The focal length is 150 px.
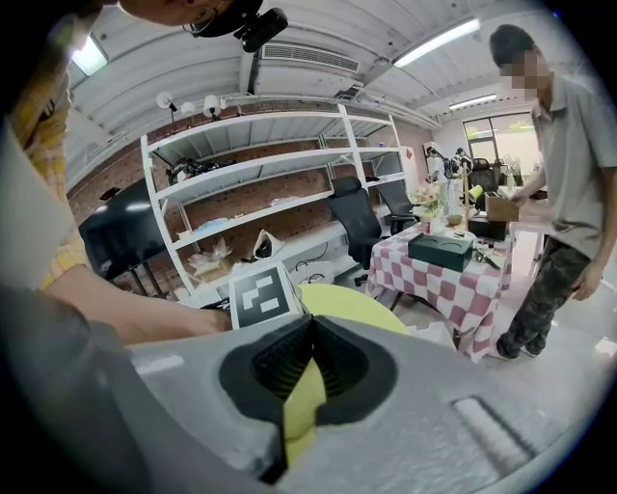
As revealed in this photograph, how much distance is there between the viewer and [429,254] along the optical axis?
49.1 cm

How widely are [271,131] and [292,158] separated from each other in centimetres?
57.4

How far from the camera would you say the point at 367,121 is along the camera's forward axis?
148.7 cm

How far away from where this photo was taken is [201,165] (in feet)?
3.02

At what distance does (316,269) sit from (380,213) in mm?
1152

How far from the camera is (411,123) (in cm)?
288.7

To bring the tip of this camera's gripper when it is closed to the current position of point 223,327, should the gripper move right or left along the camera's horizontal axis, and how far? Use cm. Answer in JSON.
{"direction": "left", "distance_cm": 9.3}

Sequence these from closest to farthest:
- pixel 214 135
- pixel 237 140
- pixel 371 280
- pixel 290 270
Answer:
pixel 371 280 < pixel 214 135 < pixel 237 140 < pixel 290 270

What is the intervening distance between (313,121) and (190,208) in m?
1.74

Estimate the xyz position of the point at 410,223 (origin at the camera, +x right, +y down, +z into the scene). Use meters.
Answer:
(1.147, -0.231, 1.498)

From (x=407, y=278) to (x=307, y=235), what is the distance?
1295mm

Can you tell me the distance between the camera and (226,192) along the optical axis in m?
1.56

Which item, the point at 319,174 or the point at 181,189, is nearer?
the point at 181,189

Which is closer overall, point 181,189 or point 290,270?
point 181,189

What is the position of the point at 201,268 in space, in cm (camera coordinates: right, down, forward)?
(-89.4, 20.8, 102.0)

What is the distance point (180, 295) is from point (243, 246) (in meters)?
1.09

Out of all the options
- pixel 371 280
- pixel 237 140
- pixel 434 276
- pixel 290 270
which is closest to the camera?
pixel 434 276

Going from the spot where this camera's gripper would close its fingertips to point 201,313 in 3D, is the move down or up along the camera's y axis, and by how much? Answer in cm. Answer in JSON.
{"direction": "down", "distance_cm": 2.6}

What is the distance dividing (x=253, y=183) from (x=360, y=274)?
1.73 meters

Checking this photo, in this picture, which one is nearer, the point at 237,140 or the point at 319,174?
the point at 237,140

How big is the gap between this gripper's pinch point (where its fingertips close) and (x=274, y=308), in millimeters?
34

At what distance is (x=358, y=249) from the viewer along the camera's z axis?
3.996 feet

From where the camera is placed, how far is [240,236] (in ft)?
5.61

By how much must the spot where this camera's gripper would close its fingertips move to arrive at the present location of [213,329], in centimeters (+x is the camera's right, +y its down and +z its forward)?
(-10.1, 4.2, 2.3)

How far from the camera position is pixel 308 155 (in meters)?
1.24

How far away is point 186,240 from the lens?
3.108 feet

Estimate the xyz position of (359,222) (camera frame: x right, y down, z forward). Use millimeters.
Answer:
(455, -199, 1344)
